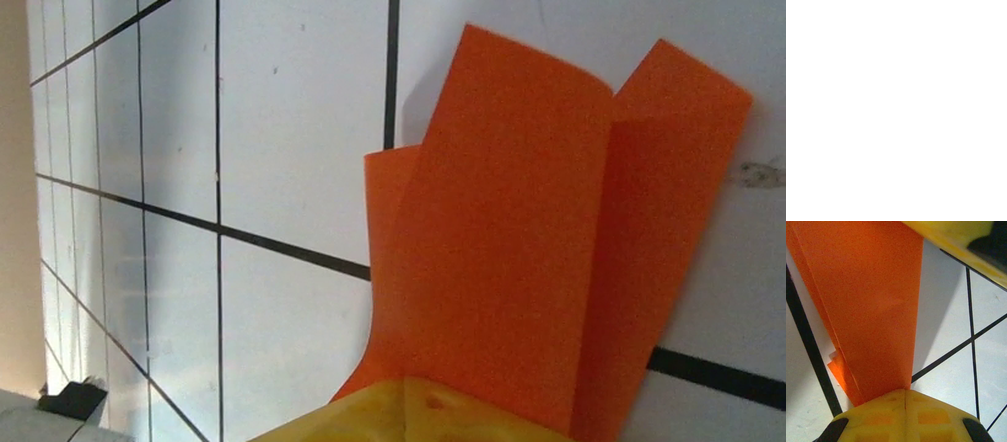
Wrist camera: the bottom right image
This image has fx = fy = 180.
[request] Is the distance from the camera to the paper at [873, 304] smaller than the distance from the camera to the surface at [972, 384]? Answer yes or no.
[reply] yes
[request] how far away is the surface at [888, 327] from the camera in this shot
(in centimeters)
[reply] 8.0 centimeters
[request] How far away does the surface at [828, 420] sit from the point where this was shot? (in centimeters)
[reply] 7.3 centimeters
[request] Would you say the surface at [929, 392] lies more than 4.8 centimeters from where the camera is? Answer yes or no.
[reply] yes
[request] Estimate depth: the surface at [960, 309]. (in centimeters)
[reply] 11.6 centimeters
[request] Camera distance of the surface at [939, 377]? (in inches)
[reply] 4.4 inches
